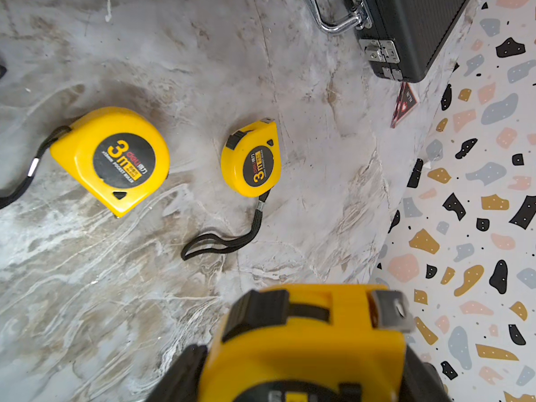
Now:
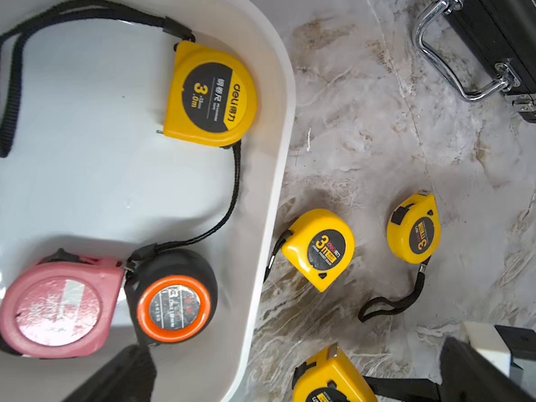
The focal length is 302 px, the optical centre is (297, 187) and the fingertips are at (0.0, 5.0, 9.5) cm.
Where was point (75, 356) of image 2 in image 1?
out of view
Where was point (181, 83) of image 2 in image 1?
out of view
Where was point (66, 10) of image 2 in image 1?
out of view
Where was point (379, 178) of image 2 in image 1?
[215, 92]
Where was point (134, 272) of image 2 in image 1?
out of view
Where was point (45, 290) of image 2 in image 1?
out of view
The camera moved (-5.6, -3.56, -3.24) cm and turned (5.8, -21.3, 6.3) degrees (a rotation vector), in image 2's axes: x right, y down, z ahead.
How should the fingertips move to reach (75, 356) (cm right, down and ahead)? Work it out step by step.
Match in image 1: out of view, so can't triangulate
Estimated depth ≈ 19.2 cm
Right of the camera ≈ -14.2 cm
Down from the camera ≈ 10.0 cm
Offset = (right, down, depth) − fingertips = (-14.2, 10.0, 19.2) − (0.0, 5.0, 9.5) = (-14.2, 5.0, 9.7) cm
Between the fingers? no
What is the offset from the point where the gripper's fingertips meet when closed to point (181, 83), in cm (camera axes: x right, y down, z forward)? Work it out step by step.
Match in image 1: out of view, so can't triangulate
Estimated depth ≈ 18.0 cm
Right of the camera ≈ -6.9 cm
Down from the camera ≈ -5.8 cm
Offset = (right, down, depth) − fingertips = (-6.9, -5.8, 18.0) − (0.0, 5.0, 9.5) = (-6.9, -10.8, 8.5) cm
Between the fingers? no
